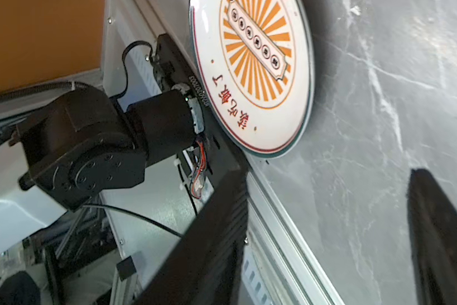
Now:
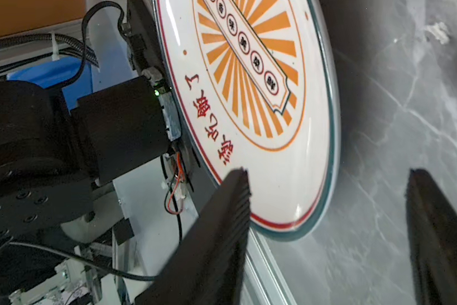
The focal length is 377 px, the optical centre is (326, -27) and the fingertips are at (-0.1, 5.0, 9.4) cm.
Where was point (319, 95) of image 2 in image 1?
[303, 59]
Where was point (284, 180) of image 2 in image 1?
[280, 122]
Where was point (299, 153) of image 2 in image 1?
[290, 102]
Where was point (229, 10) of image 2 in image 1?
[247, 24]
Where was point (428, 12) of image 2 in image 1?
[351, 2]
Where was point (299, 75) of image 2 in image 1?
[292, 51]
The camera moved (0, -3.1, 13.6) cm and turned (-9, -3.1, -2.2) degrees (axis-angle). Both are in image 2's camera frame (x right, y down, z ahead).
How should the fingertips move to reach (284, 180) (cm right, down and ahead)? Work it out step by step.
In image 1: (280, 122)
Lens distortion: small
With the camera's turn undone = (280, 122) rotated by (9, 3.1, 2.2) degrees = (298, 55)
Shift in y = 55 - 180 = -125 px
Pixels from centre = 55 - (-27) = 82 px
Depth = (focal length · move down - pixels from centre · move ahead) / shift = (377 · (-3.1) - 82 · 13.6) / (-125) = (-1168.7 - 1115.2) / (-125) = -2283.9 / (-125) = 18.3 cm
Right of the camera ≈ -2.0 cm
Down from the camera ≈ 9.4 cm
From the fingertips = (right, down, depth) - fingertips = (-2.0, 9.4, 18.3) - (-0.1, 5.0, 9.4) = (-1.9, 4.4, 8.9) cm
Would the fingertips close on that exact spot? no
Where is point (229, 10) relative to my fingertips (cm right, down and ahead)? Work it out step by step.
In image 1: (247, 24)
Lens distortion: small, but non-square pixels can throw off triangulation
Depth by eye ≈ 19.6 cm
Right of the camera = (x - centre x) · depth / focal length = (229 - 326) · 19.6 / 377 = -5.0 cm
Down from the camera = (y - centre y) · depth / focal length = (10 - (-27)) · 19.6 / 377 = 1.9 cm
From the fingertips = (right, down, depth) - fingertips = (-5.0, 1.9, 19.6) - (-0.1, 5.0, 9.4) = (-4.9, -3.1, 10.2) cm
Would the fingertips close on that exact spot? no
